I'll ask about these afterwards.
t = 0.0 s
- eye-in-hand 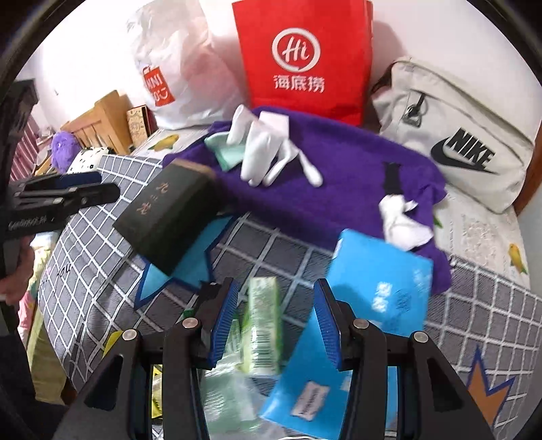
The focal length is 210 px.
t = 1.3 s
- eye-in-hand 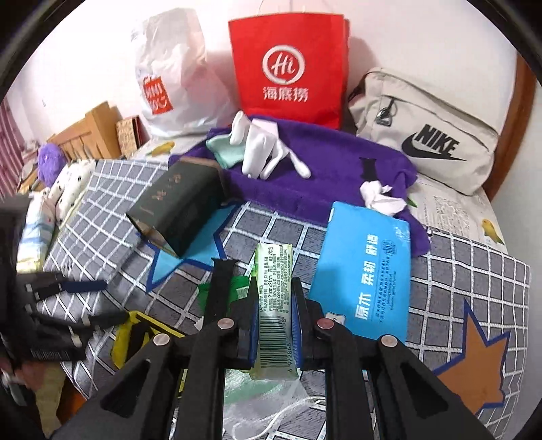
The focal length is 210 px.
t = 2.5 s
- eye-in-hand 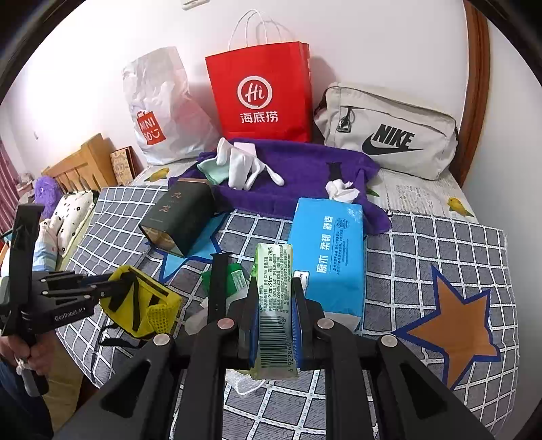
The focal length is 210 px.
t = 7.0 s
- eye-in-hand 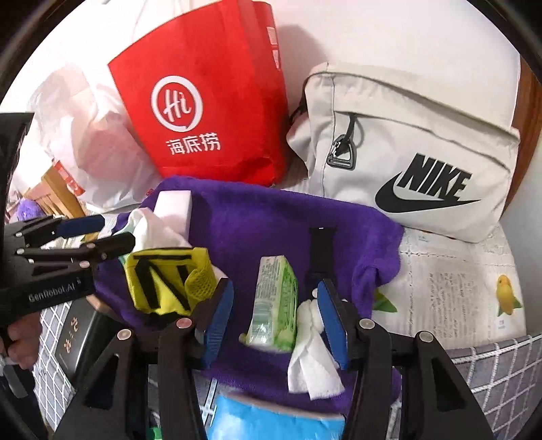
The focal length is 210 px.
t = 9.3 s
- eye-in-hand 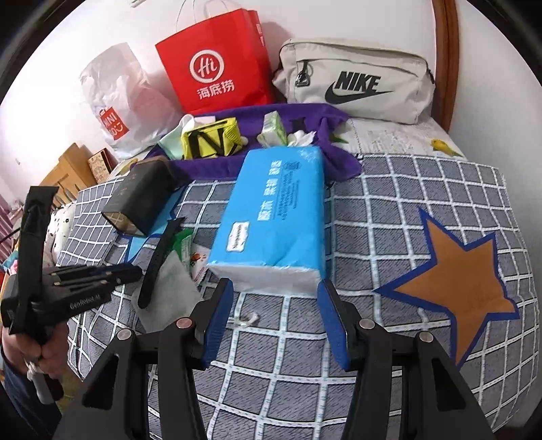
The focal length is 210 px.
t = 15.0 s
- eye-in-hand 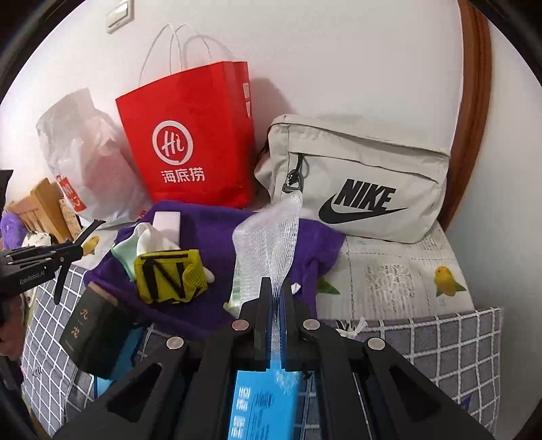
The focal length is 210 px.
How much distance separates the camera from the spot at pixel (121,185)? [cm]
Along the camera's viewing axis, the spot at pixel (121,185) is 35.0 cm out.
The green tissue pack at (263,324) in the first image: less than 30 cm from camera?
yep
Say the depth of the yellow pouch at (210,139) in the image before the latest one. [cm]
Looking through the camera, the yellow pouch at (210,139) in the image before the latest one is about 32.2 cm away.
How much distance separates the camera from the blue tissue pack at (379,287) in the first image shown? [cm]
Measured from the camera, the blue tissue pack at (379,287) in the first image shown is 13.0 cm away.
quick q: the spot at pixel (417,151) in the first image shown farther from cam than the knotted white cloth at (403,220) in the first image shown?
yep
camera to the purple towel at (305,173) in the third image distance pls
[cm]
From where the picture was taken, the purple towel at (305,173) in the third image is about 41.4 cm away.
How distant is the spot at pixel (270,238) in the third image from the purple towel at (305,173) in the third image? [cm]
Measured in 3D, the distance from the purple towel at (305,173) in the third image to the spot at pixel (270,238) in the third image is 18.0 cm.
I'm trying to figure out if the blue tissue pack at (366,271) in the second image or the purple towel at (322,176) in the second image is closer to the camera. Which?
Looking at the blue tissue pack at (366,271) in the second image and the purple towel at (322,176) in the second image, the camera sits closer to the blue tissue pack.
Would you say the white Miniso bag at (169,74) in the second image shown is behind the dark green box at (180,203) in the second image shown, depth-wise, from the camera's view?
yep
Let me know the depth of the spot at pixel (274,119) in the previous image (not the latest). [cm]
Judging by eye, the spot at pixel (274,119) in the previous image (not the latest) is 28.1 cm from the camera.
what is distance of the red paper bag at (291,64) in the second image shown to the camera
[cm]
From the lens, the red paper bag at (291,64) in the second image shown is about 30.4 cm away.
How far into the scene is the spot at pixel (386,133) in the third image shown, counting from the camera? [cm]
The range from the camera to the spot at pixel (386,133) in the third image shown is 36.4 cm.
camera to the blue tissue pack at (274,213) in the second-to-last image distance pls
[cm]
Judging by eye, the blue tissue pack at (274,213) in the second-to-last image is 16.7 cm from the camera.
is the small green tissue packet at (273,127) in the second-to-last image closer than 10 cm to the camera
nope
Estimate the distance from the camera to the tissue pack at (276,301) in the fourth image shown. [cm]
Looking through the camera, the tissue pack at (276,301) in the fourth image shown is about 14.4 cm away.
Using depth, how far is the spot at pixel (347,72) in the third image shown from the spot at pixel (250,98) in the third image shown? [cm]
The 3D distance between the spot at pixel (347,72) in the third image shown and the spot at pixel (250,98) in the third image shown comes to 27.3 cm.
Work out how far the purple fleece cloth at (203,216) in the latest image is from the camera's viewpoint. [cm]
The distance from the camera to the purple fleece cloth at (203,216) in the latest image is 36.4 cm.
